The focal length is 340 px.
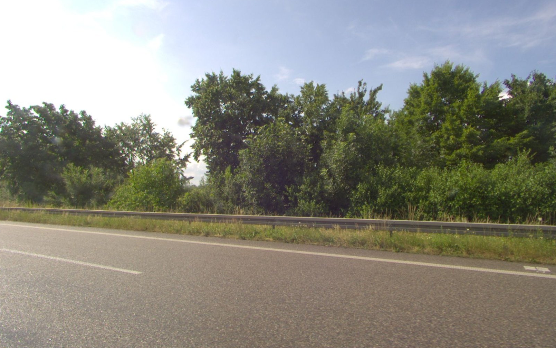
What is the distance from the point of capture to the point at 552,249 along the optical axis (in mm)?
7836

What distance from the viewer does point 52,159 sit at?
27509 millimetres

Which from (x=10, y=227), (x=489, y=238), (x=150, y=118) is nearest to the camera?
(x=489, y=238)

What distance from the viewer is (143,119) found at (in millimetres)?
34363

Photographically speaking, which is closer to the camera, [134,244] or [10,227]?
[134,244]

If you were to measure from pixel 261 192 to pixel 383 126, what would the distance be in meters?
6.61

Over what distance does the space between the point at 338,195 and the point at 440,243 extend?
5.43 metres

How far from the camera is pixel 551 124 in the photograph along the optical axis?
1615cm

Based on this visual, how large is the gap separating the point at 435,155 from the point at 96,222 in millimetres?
17121

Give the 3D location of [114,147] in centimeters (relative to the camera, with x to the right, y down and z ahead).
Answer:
(-1555, -239, 3184)

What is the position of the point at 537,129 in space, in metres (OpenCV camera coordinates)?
(12.00, -1.97, 16.26)

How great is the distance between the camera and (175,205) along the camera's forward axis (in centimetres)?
1850

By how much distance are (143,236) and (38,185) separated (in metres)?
18.9

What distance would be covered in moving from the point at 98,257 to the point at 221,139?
46.5 ft

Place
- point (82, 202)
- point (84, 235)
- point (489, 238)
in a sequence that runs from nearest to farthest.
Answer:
point (489, 238) → point (84, 235) → point (82, 202)

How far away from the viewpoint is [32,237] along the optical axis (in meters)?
11.5

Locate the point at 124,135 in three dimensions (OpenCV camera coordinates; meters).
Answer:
(-16.19, -3.88, 35.47)

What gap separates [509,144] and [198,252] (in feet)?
45.4

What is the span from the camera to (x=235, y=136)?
2120 centimetres

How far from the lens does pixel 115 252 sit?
856cm

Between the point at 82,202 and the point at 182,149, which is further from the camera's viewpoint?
the point at 182,149

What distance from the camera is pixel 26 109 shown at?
91.3ft

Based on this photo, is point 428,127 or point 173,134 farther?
point 173,134
